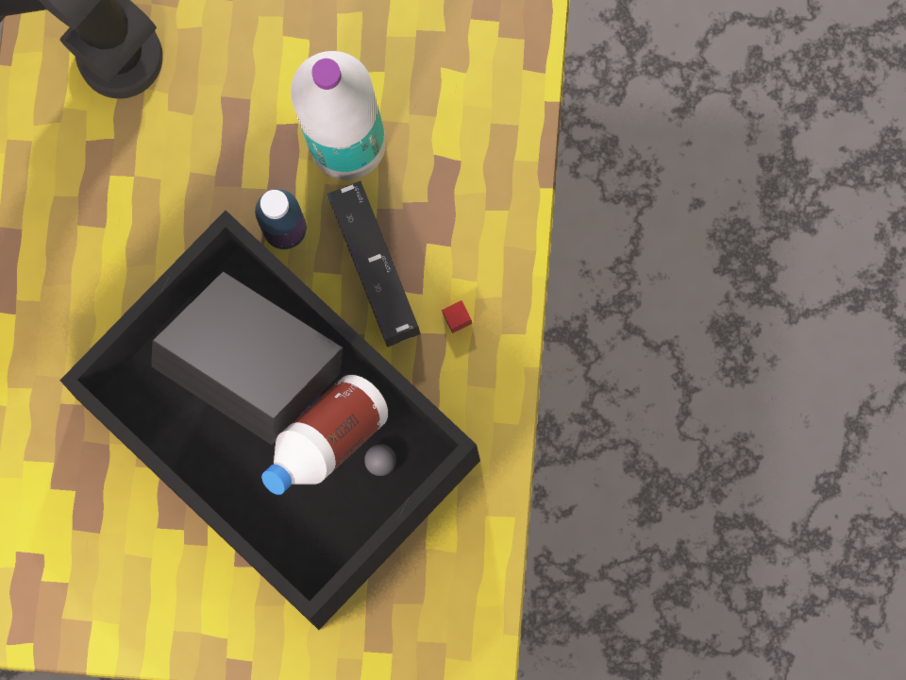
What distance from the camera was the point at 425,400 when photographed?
3837mm

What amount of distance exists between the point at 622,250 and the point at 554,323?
0.443 feet

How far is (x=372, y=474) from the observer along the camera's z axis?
3.94m

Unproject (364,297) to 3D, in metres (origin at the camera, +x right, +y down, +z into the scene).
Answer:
(-0.099, -0.047, 3.984)

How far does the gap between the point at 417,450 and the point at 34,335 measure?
45.3 cm

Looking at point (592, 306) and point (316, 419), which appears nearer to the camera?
point (316, 419)

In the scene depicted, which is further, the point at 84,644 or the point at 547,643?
the point at 547,643

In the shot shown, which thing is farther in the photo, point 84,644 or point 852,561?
point 852,561

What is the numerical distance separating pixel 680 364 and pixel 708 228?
19.0cm

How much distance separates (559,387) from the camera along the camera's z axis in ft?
15.54

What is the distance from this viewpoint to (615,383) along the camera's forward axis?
473.6 centimetres

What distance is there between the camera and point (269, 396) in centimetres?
378.0

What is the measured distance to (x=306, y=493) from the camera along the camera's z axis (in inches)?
155.24

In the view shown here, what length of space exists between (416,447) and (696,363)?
874 mm

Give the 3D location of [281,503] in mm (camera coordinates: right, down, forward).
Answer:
(-191, 182, 3942)

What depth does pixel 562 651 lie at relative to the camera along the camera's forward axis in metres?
4.67

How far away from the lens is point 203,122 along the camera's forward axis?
13.217 ft
